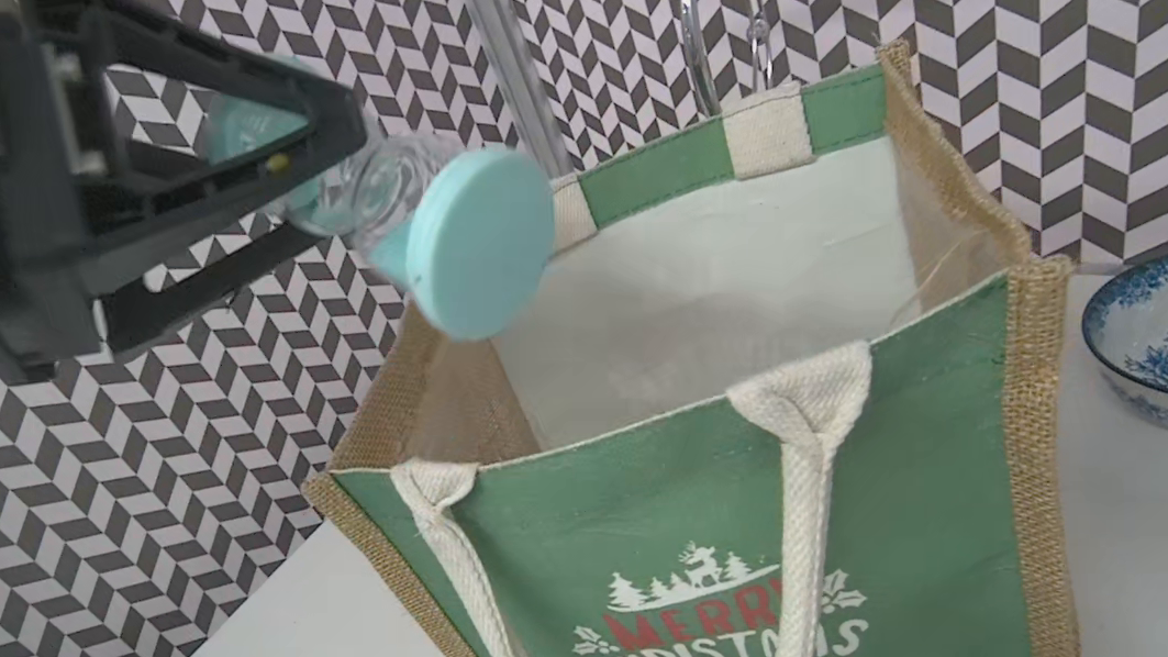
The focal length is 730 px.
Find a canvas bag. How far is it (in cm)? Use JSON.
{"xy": [707, 615], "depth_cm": 26.8}
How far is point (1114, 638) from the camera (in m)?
0.348
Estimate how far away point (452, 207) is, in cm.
17.6
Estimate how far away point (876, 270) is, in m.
0.348
